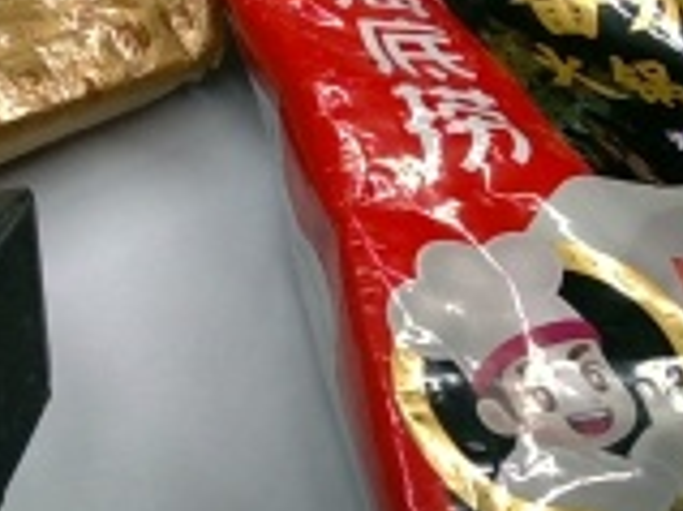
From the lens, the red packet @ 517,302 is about 11.9 centimetres away.
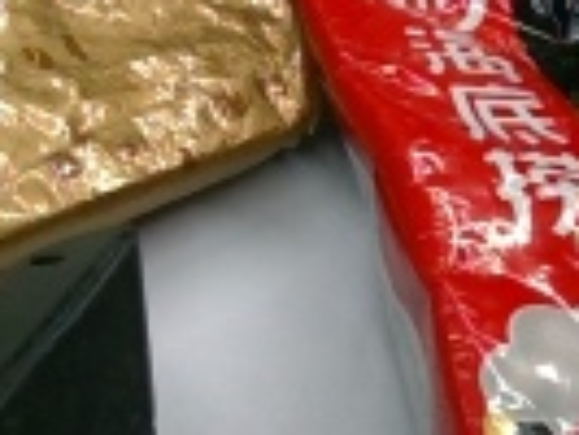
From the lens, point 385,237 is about 14.5 centimetres away.
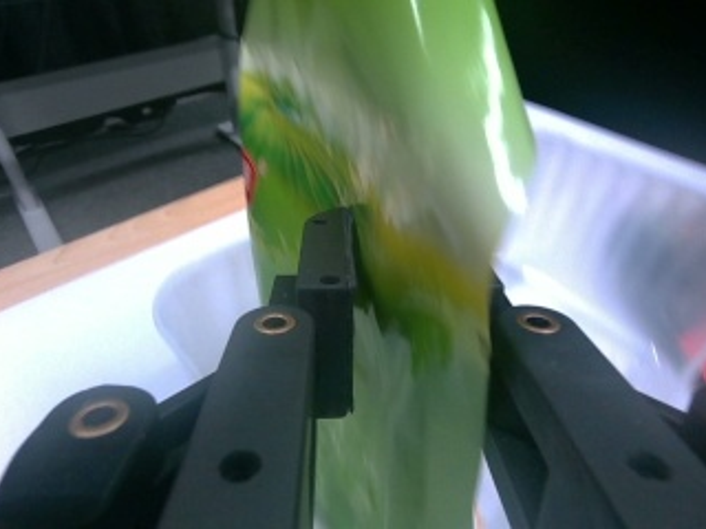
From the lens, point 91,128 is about 185.0 centimetres away.
